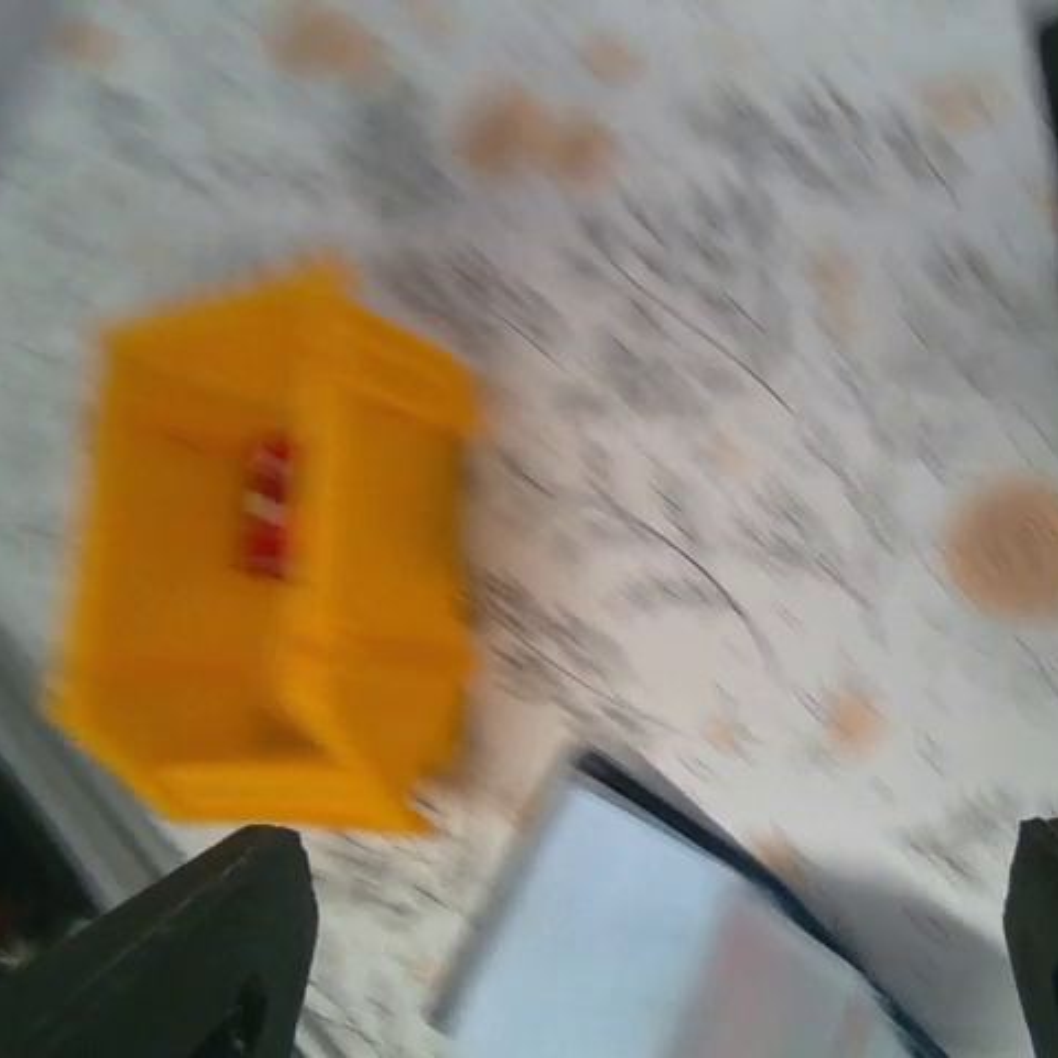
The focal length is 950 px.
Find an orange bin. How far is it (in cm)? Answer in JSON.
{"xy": [258, 693], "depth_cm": 37.4}
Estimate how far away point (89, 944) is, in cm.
6.8
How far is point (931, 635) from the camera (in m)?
0.269
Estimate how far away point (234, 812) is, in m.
0.334
